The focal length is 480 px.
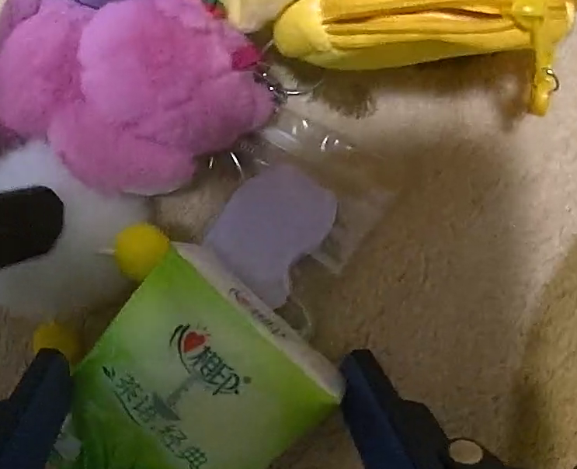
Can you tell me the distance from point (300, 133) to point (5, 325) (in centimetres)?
12.4

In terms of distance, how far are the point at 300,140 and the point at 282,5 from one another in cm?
4.9

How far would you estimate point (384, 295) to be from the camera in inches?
5.25

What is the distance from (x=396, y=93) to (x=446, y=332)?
75 mm

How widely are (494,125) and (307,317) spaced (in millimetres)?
84

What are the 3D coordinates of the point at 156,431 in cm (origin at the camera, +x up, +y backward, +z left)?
(-4.6, -10.1, 2.9)

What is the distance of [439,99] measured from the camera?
0.476 feet

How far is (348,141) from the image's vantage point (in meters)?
0.146

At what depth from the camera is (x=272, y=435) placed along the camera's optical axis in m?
0.099

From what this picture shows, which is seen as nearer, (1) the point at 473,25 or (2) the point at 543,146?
(1) the point at 473,25

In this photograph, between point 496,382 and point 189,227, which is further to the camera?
point 189,227

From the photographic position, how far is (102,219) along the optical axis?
12.8 centimetres

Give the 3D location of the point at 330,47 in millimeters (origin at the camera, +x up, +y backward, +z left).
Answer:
(43, -106, -11)

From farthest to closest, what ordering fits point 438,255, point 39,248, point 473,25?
1. point 438,255
2. point 39,248
3. point 473,25

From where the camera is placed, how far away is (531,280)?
0.419 ft

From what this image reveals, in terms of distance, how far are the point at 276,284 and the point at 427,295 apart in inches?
1.69

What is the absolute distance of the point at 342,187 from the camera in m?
0.143

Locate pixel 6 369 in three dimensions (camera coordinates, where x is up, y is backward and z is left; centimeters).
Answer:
(-5.0, -14.5, 9.9)

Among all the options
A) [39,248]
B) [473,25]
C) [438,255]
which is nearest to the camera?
[473,25]

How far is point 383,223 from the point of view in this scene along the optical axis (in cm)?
13.9

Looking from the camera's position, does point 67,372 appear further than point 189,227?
No

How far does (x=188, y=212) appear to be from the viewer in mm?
148

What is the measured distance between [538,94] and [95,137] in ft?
0.384
